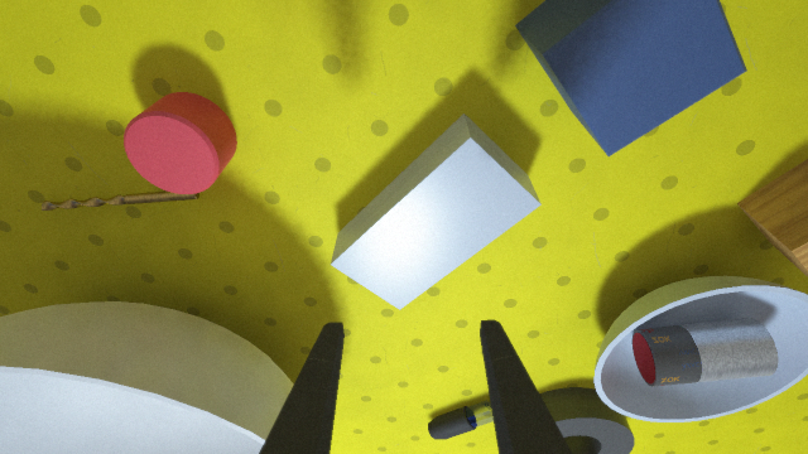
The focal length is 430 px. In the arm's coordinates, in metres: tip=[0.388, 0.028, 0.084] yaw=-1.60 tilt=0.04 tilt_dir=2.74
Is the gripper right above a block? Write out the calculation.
Block: pixel (434, 215)
Where the gripper would land: (412, 233)
Error right in the picture ~ 0.008 m
Error up in the picture ~ 0.008 m
Picture right, in the arm's axes = (cos(yaw), sin(yaw)) = (cos(-1.60), sin(-1.60)) = (-0.029, -1.000)
Picture up, in the arm's axes = (-sin(yaw), cos(yaw)) = (1.000, -0.029)
Move = error right * picture right + error up * picture up = 0.008 * (-0.029, -1.000) + 0.008 * (1.000, -0.029) = (0.008, -0.008) m
Target = tip + move = (0.388, 0.028) + (0.008, -0.008) = (0.396, 0.020) m
Length of the move = sqrt(0.008**2 + (-0.008)**2) = 0.011 m
Lined up (within 0.02 m)? 0.011 < 0.02, so yes
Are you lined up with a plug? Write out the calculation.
Plug: pixel (460, 420)
Where the gripper would land: (412, 233)
Error right in the picture ~ 0.027 m
Error up in the picture ~ -0.149 m
Picture right, in the arm's axes = (cos(yaw), sin(yaw)) = (cos(-1.60), sin(-1.60)) = (-0.029, -1.000)
Picture up, in the arm's axes = (-sin(yaw), cos(yaw)) = (1.000, -0.029)
Move = error right * picture right + error up * picture up = 0.027 * (-0.029, -1.000) + (-0.149) * (1.000, -0.029) = (-0.150, -0.023) m
Target = tip + move = (0.388, 0.028) + (-0.150, -0.023) = (0.238, 0.005) m
Length of the move = sqrt((-0.150)**2 + (-0.023)**2) = 0.152 m
Lined up (within 0.02 m)? 0.152 >= 0.02, so no
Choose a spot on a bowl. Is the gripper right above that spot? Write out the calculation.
Bowl: pixel (139, 365)
Where the gripper would land: (412, 233)
Error right in the picture ~ -0.091 m
Error up in the picture ~ -0.024 m
Picture right, in the arm's axes = (cos(yaw), sin(yaw)) = (cos(-1.60), sin(-1.60)) = (-0.029, -1.000)
Picture up, in the arm's axes = (-sin(yaw), cos(yaw)) = (1.000, -0.029)
Move = error right * picture right + error up * picture up = -0.091 * (-0.029, -1.000) + (-0.024) * (1.000, -0.029) = (-0.021, 0.092) m
Target = tip + move = (0.388, 0.028) + (-0.021, 0.092) = (0.367, 0.120) m
Length of the move = sqrt((-0.021)**2 + 0.092**2) = 0.094 m
Lined up (within 0.02 m)? 0.094 >= 0.02, so no
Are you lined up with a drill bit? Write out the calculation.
Drill bit: pixel (120, 199)
Where the gripper would land: (412, 233)
Error right in the picture ~ -0.120 m
Error up in the picture ~ 0.003 m
Picture right, in the arm's axes = (cos(yaw), sin(yaw)) = (cos(-1.60), sin(-1.60)) = (-0.029, -1.000)
Picture up, in the arm's axes = (-sin(yaw), cos(yaw)) = (1.000, -0.029)
Move = error right * picture right + error up * picture up = -0.120 * (-0.029, -1.000) + 0.003 * (1.000, -0.029) = (0.006, 0.120) m
Target = tip + move = (0.388, 0.028) + (0.006, 0.120) = (0.394, 0.148) m
Length of the move = sqrt(0.006**2 + 0.120**2) = 0.120 m
Lined up (within 0.02 m)? 0.120 >= 0.02, so no
